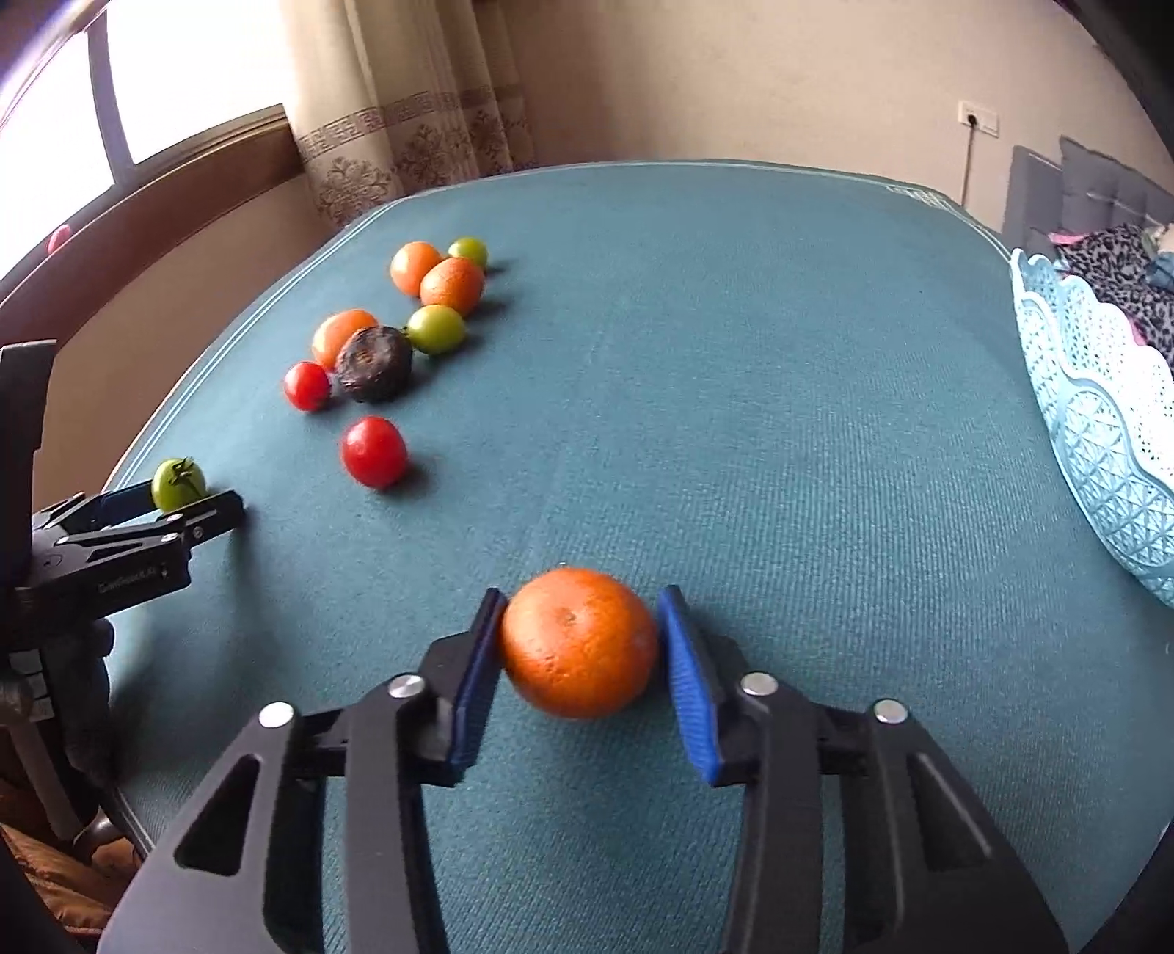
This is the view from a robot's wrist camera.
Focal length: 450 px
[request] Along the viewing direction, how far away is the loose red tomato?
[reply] 16.2 cm
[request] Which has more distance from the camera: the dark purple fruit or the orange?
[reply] The dark purple fruit
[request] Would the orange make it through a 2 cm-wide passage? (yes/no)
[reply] No
